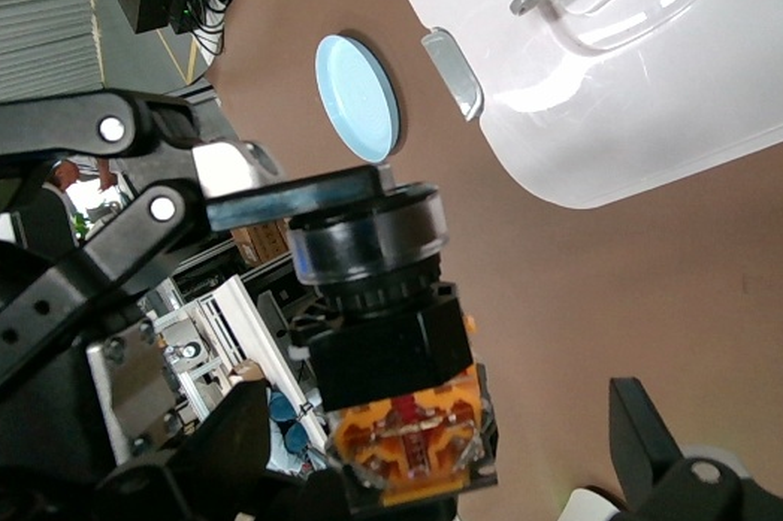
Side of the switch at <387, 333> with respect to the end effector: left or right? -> Left.
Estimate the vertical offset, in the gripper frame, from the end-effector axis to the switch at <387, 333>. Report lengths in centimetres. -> 2.0 cm up.
